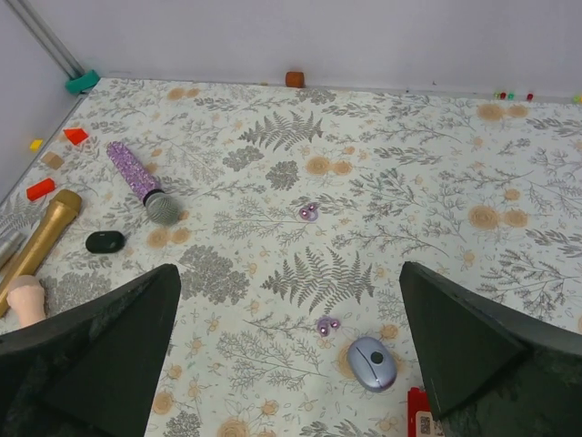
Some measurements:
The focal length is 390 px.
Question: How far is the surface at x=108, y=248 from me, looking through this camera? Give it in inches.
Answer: 24.9 in

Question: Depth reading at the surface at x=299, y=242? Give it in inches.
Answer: 23.0 in

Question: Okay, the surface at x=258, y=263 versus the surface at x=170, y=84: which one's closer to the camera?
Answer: The surface at x=258, y=263

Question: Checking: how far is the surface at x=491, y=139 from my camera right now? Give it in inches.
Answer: 23.9 in

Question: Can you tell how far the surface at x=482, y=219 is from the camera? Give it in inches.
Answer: 21.3 in

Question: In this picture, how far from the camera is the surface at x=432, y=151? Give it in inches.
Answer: 24.3 in

